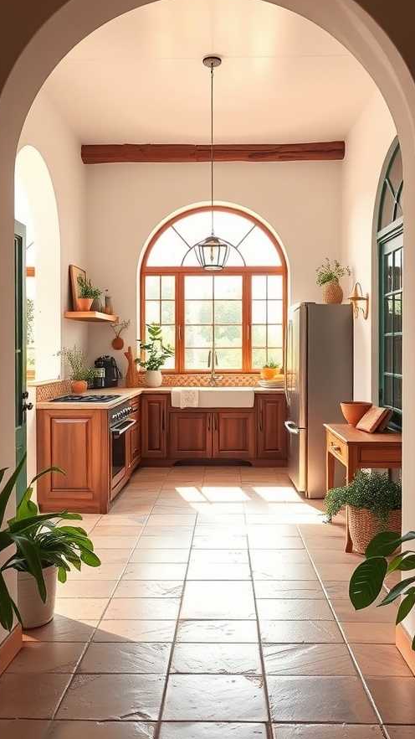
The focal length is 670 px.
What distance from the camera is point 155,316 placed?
749 centimetres

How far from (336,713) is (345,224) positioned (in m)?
5.15

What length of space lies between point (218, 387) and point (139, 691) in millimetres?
4809

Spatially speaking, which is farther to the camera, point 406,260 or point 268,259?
point 268,259

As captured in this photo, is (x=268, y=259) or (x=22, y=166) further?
(x=268, y=259)

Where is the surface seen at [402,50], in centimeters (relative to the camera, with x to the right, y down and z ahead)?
(71, -116, 242)

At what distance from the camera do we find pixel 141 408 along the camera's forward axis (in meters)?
6.85

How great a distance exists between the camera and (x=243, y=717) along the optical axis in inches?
89.3

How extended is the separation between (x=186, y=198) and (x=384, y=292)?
2.69 m

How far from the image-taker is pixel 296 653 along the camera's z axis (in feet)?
9.00

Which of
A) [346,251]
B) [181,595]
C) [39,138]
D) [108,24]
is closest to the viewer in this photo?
[181,595]

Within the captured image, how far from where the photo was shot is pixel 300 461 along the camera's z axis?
5.68 meters

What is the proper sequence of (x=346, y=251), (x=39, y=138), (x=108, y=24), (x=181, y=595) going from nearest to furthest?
(x=181, y=595)
(x=108, y=24)
(x=39, y=138)
(x=346, y=251)

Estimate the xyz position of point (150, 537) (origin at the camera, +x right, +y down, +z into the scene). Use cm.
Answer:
(-38, 110, 443)

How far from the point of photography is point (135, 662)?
2.67 m

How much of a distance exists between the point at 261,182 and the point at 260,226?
507 millimetres

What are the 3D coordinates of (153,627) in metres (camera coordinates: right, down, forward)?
(-0.24, 1.14, 3.00)

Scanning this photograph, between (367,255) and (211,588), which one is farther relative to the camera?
(367,255)

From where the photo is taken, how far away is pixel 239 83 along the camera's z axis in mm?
5276

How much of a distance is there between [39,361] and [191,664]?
3.75 m

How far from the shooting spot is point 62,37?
105 inches

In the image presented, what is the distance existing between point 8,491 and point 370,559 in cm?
123

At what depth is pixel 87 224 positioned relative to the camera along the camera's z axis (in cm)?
710
